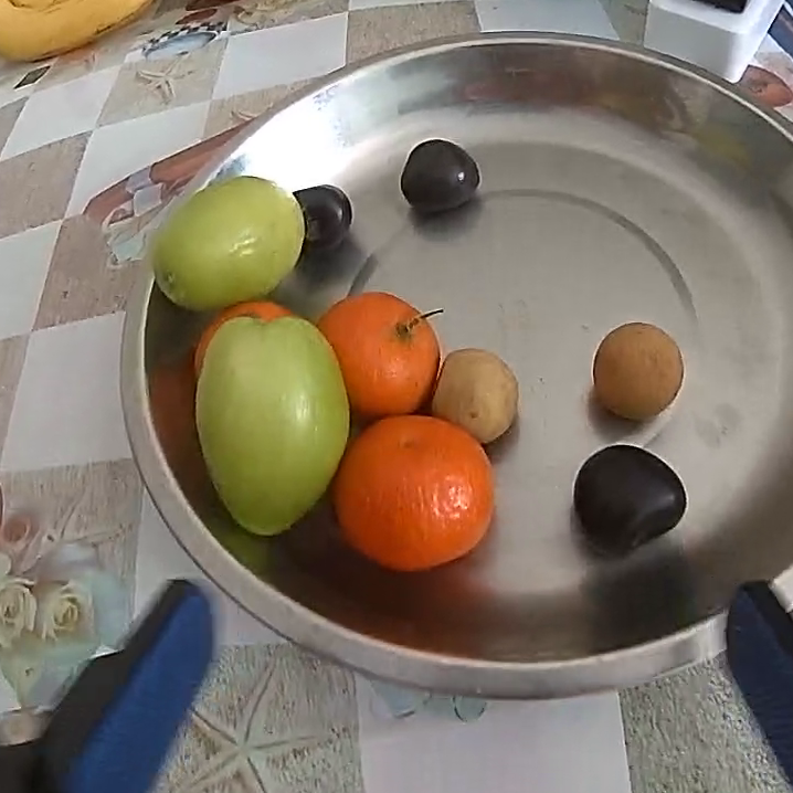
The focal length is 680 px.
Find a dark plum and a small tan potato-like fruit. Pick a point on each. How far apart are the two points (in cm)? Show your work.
Dark plum: pixel (630, 497), depth ≈ 15.9 cm
Small tan potato-like fruit: pixel (635, 377), depth ≈ 17.7 cm
Offset in the image plane ≈ 3.0 cm
Depth offset = 17.7 - 15.9 = 1.8 cm
Straight-line distance = √(offset in the image plane² + depth offset²) = √(3.0² + 1.8²) = 3.5 cm
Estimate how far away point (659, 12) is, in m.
0.256
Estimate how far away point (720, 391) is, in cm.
19.2
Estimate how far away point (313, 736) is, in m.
0.155
